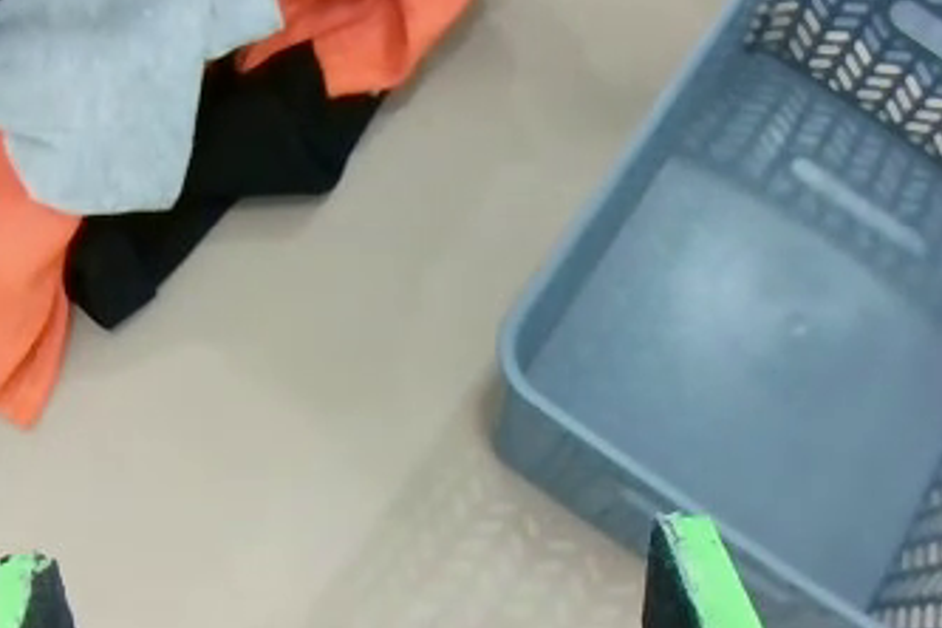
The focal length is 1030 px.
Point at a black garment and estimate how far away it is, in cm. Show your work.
Position in the image: (275, 137)
Edges: (106, 326), (318, 72)
Apparent size = √((318 - 106)² + (326 - 72)²) = 331 px
Real size ≈ 15.9 cm
Depth = focal length × real size / apparent size = 1030 × 15.9 / 331 = 49.5 cm
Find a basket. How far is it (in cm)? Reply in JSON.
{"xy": [821, 326], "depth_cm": 49.2}
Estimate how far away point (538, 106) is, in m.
0.534
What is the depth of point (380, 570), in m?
0.445
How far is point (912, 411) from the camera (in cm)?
47.8
